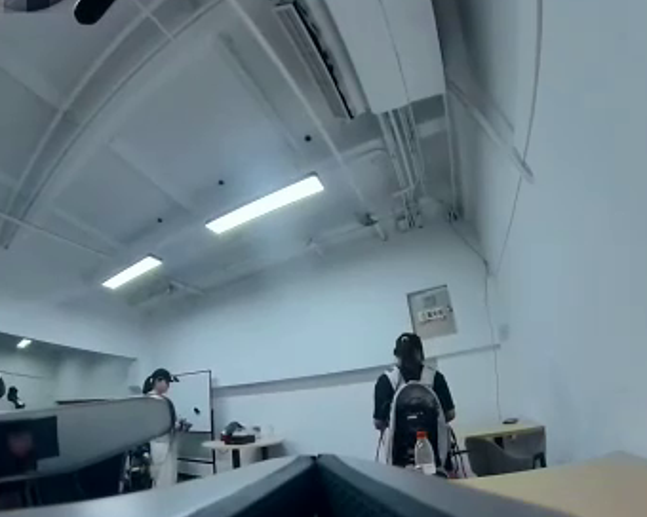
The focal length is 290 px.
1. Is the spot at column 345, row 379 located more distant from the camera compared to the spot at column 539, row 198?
yes
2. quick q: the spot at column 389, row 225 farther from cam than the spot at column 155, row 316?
no
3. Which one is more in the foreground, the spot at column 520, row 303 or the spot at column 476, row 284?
the spot at column 520, row 303
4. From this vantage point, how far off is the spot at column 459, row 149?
2.54 m
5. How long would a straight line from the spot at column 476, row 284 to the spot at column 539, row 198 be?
1.84 m
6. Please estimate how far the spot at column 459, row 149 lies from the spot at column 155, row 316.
5.60 m
